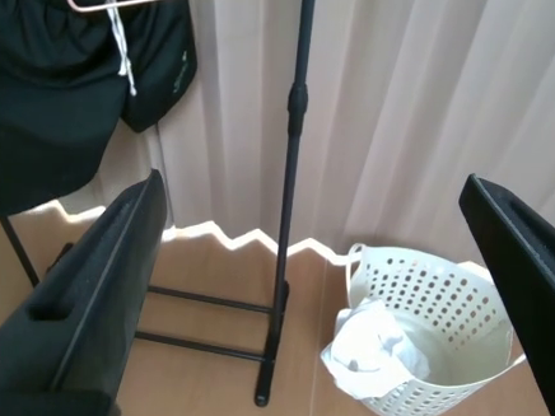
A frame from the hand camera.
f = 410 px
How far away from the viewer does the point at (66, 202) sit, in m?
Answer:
1.555 m.
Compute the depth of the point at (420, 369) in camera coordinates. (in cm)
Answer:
123.4 cm.
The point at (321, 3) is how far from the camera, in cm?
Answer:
94.5 cm.
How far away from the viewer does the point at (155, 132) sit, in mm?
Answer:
1235 mm.
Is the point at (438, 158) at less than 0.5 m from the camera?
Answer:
No.
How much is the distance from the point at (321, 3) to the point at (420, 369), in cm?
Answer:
105.3 cm.
